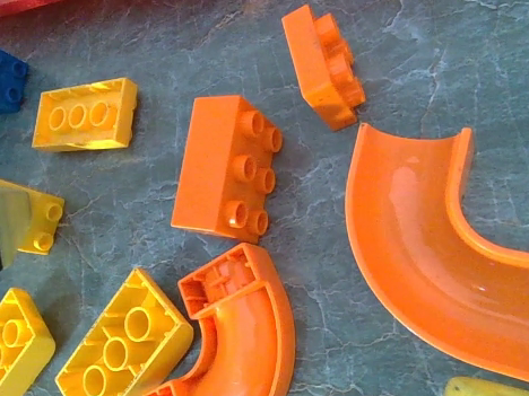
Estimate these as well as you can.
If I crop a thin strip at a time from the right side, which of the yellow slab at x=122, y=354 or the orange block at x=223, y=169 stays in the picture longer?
the yellow slab
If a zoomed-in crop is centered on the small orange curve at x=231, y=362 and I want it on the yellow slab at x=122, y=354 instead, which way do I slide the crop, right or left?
left
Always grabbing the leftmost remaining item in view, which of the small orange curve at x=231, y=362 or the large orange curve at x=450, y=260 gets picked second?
the large orange curve
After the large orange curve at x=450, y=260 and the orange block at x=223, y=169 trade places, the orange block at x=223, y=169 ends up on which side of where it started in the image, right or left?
right
